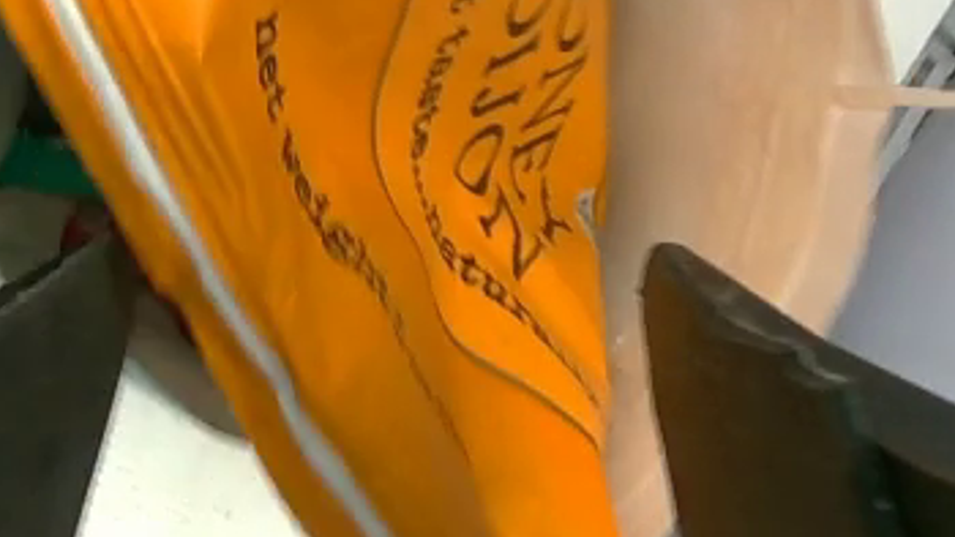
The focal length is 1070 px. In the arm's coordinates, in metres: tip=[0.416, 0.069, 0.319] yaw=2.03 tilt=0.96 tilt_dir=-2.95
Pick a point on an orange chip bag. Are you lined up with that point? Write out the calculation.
Orange chip bag: pixel (312, 34)
Spot straight below the gripper: (384, 262)
Error right in the picture ≈ -0.011 m
Error up in the picture ≈ 0.031 m
Picture right, in the arm's axes = (cos(yaw), sin(yaw)) = (cos(2.03), sin(2.03)) = (-0.443, 0.896)
Picture up, in the arm's axes = (-sin(yaw), cos(yaw)) = (-0.896, -0.443)
Move = error right * picture right + error up * picture up = -0.011 * (-0.443, 0.896) + 0.031 * (-0.896, -0.443) = (-0.023, -0.024) m
New position = tip + move = (0.416, 0.069) + (-0.023, -0.024) = (0.393, 0.045) m
Length of the move = sqrt((-0.023)^2 + (-0.024)^2) = 0.033 m
Lined up (within 0.02 m)? 0.033 >= 0.02, so no
